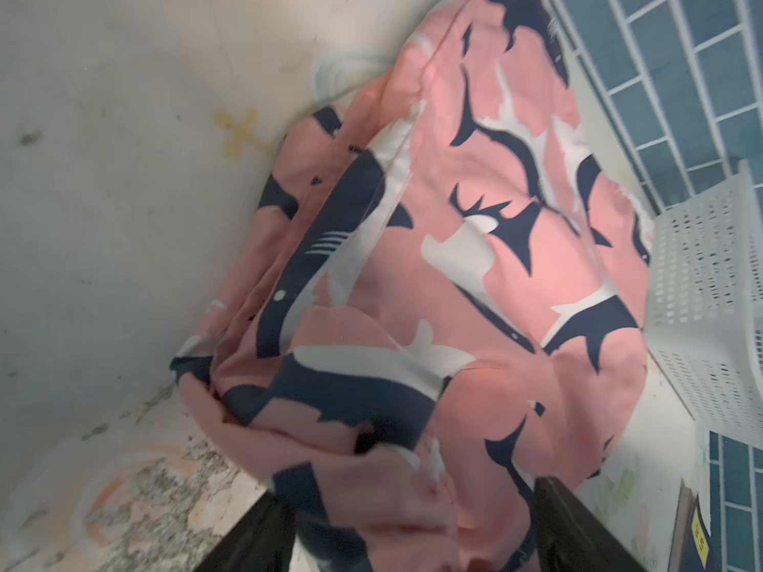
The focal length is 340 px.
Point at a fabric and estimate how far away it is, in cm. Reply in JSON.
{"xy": [465, 270], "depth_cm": 19.8}
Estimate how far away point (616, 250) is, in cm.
35.6
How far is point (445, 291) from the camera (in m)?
0.184
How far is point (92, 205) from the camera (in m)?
0.114
